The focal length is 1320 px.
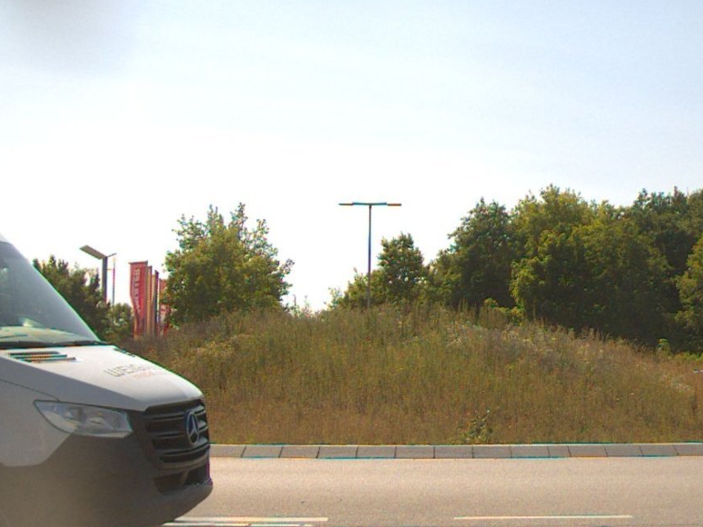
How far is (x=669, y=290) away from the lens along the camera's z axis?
74730 mm

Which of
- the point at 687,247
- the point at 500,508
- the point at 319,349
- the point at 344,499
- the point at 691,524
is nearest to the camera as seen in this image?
the point at 691,524

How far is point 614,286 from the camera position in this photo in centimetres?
6998

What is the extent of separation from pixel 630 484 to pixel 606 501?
149 centimetres

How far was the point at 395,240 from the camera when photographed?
264 feet

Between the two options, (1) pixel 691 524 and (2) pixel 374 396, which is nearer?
(1) pixel 691 524

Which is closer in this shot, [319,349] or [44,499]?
[44,499]

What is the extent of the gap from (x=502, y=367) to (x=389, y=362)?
3.01 metres

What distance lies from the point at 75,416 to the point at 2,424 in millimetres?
432

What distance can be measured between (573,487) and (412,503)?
7.15 ft

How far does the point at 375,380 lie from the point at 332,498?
13.0 m

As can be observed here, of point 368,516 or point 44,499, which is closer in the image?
point 44,499

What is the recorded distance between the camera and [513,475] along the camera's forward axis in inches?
586

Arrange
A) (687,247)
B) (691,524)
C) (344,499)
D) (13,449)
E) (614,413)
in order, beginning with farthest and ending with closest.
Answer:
(687,247) → (614,413) → (344,499) → (691,524) → (13,449)

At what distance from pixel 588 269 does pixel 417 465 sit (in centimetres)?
5573

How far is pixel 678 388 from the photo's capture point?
2503 cm

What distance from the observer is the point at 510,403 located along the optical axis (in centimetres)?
2363

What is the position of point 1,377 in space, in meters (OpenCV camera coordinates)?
(-2.08, 0.66, 8.25)

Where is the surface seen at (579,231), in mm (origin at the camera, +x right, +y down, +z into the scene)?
(13408, -1849, 77238)

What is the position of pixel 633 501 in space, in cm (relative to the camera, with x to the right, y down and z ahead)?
(267, 216, 1234)

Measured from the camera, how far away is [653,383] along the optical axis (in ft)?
81.1

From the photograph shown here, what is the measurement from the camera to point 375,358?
27.3 m

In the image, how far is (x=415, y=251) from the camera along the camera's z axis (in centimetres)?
7838
